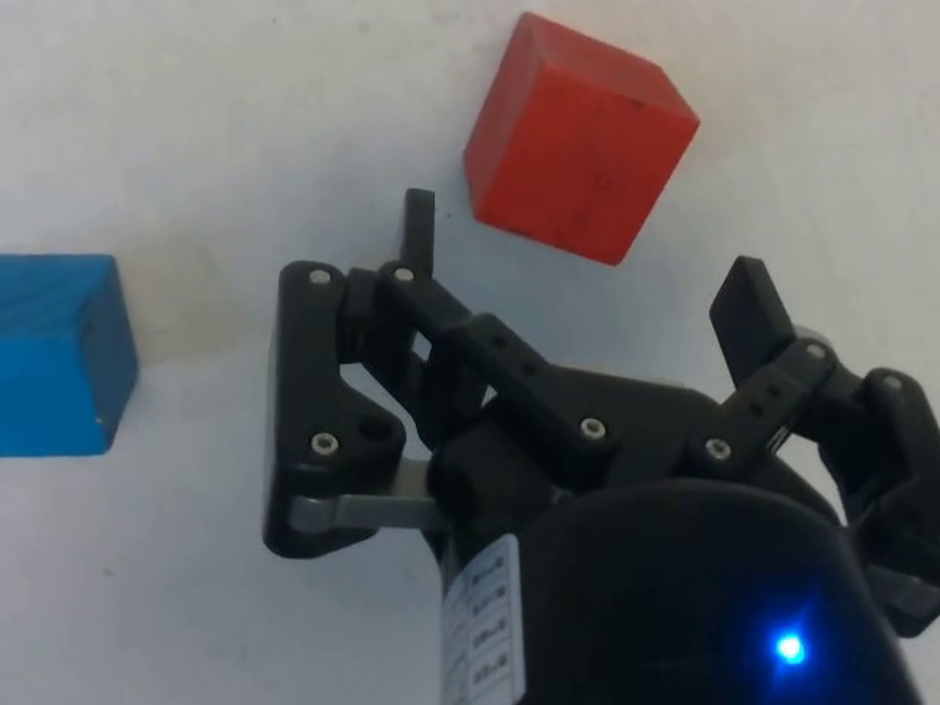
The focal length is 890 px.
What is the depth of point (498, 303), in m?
0.338
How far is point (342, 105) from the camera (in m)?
0.289
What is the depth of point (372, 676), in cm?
46.9
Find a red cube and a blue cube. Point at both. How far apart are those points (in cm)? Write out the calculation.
Red cube: at (585, 128), depth ≈ 24.5 cm
Blue cube: at (69, 366), depth ≈ 27.9 cm
Offset across the image ≈ 16.9 cm
Depth offset = 27.9 - 24.5 = 3.4 cm
Distance = √(offset across the image² + depth offset²) = √(16.9² + 3.4²) = 17.2 cm
